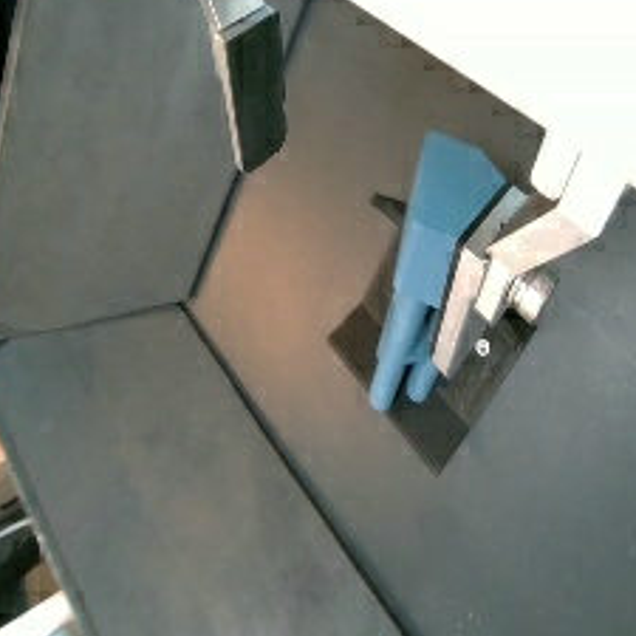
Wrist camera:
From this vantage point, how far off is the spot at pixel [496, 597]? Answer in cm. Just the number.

34.6

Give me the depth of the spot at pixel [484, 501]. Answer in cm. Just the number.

34.6

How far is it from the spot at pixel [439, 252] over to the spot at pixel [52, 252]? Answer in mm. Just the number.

425

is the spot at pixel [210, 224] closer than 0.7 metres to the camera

yes

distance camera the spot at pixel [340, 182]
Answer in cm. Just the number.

39.6

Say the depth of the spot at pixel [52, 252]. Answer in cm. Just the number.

47.0

